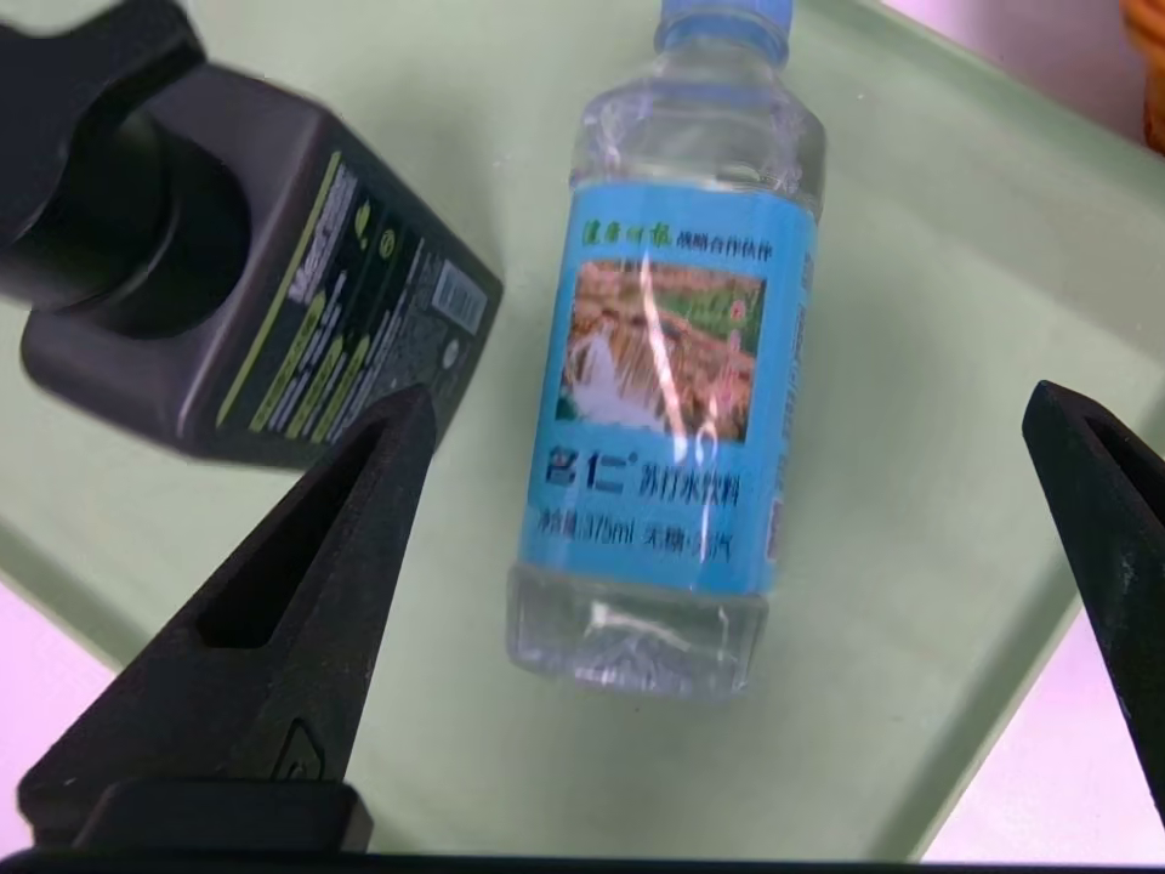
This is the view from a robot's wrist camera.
Length of the blue label (longest side)?
1: 3.1 cm
2: 13.1 cm
3: 8.1 cm
4: 5.0 cm
3: 8.1 cm
Would you mind estimating how wide the blue label is?
1: 8.8 cm
2: 5.2 cm
2: 5.2 cm
Identify whichever of the black cap and the blue label lies farther from the camera.
1: the black cap
2: the blue label
2: the blue label
What's the camera depth reading for the black bottle?
1: 5.8 cm
2: 10.0 cm
2: 10.0 cm
